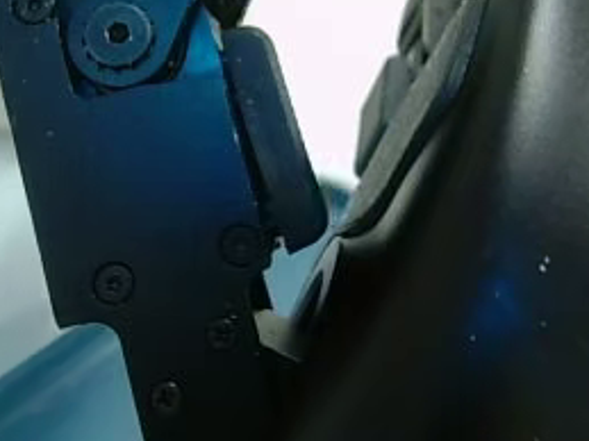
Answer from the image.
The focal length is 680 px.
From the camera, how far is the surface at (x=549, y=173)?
60 mm.
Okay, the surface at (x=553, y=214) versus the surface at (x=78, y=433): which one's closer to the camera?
The surface at (x=553, y=214).
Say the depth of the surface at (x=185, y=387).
72 mm.
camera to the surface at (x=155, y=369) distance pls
72 mm.
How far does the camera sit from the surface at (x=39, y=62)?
71 mm.
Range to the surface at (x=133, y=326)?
72 mm.
